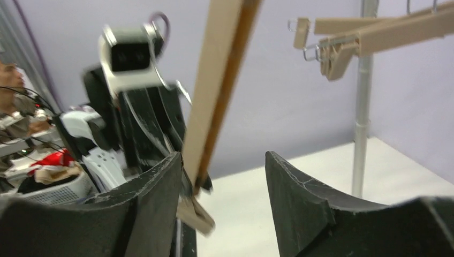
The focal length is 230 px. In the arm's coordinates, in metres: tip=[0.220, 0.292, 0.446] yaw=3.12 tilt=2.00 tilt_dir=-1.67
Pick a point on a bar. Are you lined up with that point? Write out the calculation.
Bar: pixel (219, 80)
Where the gripper would land if it went straight down: below the picture
Gap right in the picture ~ 0.007 m
Gap up in the picture ~ 0.008 m
Picture right, in the arm's axes = (cos(yaw), sin(yaw)) = (cos(3.12), sin(3.12)) = (-1.000, 0.022)
Picture up, in the arm's axes = (-sin(yaw), cos(yaw)) = (-0.022, -1.000)
Move = gap right * picture right + gap up * picture up = 0.007 * (-1.000, 0.022) + 0.008 * (-0.022, -1.000) = (-0.007, -0.008) m
Target = tip + move = (0.220, 0.292) + (-0.007, -0.008) = (0.213, 0.284) m
Distance to move = sqrt((-0.007)**2 + (-0.008)**2) = 0.011 m
Lined up (within 0.02 m)? 0.011 < 0.02, so yes
